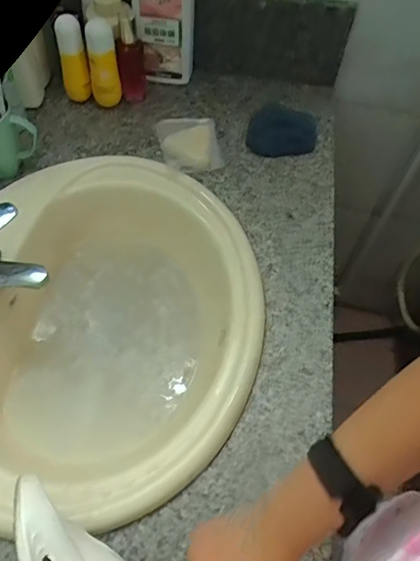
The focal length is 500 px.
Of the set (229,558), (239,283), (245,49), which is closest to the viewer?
(229,558)

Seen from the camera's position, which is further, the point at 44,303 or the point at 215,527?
the point at 44,303

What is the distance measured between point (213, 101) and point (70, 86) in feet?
0.810

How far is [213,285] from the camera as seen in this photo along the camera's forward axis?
0.722m

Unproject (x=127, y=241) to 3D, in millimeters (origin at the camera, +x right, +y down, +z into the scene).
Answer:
(-132, -62, 798)

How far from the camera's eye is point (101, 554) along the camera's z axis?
45.0 cm

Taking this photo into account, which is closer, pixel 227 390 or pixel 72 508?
pixel 72 508

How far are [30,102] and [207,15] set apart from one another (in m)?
0.330

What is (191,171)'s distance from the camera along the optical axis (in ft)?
2.571

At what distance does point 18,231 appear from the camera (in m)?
0.779

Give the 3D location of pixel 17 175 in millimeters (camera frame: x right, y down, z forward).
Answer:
(-299, -162, 763)

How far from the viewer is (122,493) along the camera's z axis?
545 millimetres

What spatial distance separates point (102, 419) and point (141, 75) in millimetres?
553

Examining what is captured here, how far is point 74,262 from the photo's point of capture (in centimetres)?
73.4

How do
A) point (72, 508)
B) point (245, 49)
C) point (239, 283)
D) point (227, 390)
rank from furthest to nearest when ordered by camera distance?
point (245, 49), point (239, 283), point (227, 390), point (72, 508)

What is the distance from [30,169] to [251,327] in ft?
1.402

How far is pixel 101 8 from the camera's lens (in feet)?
2.566

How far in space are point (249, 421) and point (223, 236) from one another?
0.258 metres

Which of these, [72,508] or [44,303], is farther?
[44,303]

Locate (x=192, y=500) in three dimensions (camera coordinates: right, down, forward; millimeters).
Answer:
(-19, 238, 554)

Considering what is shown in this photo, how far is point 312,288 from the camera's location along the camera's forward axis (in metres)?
0.694

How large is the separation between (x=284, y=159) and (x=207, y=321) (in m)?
0.304

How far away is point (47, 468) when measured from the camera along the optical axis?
61.1 centimetres
